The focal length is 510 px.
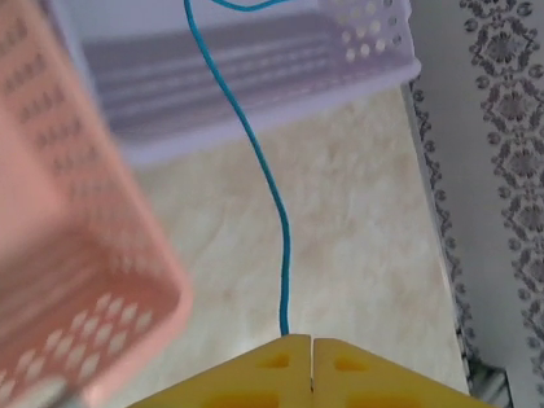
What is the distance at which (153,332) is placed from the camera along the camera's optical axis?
0.234 metres

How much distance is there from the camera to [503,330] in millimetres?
582

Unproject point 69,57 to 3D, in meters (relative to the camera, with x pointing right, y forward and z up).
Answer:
(-0.083, 0.213, 0.061)

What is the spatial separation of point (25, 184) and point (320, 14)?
0.862 ft

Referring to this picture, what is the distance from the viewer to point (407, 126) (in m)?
0.493

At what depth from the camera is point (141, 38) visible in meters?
0.320

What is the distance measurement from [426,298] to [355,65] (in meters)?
0.247

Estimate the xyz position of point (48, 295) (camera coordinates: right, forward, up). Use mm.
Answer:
(-120, 285, -49)

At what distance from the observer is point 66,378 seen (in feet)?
0.746

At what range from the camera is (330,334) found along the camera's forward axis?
422mm

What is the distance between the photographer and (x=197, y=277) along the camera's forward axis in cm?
34.6

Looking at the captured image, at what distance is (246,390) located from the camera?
0.244ft

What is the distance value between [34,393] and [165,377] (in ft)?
0.368

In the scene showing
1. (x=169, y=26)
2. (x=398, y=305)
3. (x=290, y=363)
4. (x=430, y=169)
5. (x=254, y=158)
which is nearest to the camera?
(x=290, y=363)

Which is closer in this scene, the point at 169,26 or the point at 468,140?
the point at 169,26

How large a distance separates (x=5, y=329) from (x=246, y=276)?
0.505 feet

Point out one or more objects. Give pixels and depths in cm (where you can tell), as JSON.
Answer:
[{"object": "thin blue cable", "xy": [286, 245]}, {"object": "lavender basket", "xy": [356, 57], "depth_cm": 40.4}]

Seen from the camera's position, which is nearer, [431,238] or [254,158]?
[254,158]
